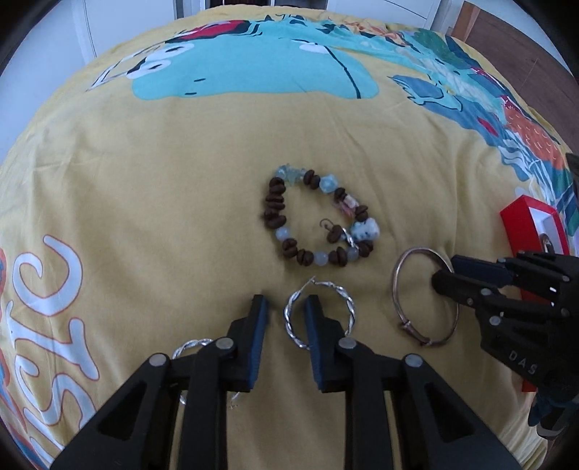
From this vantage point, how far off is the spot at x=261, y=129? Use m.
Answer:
0.145 metres.
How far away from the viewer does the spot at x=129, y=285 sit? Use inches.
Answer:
3.9 inches.
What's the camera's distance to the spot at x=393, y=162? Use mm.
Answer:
148 millimetres.
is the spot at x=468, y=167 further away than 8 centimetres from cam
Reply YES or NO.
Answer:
YES.
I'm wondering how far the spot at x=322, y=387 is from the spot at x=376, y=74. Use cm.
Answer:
34.8 centimetres.
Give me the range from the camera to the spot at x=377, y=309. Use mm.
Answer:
109 millimetres.
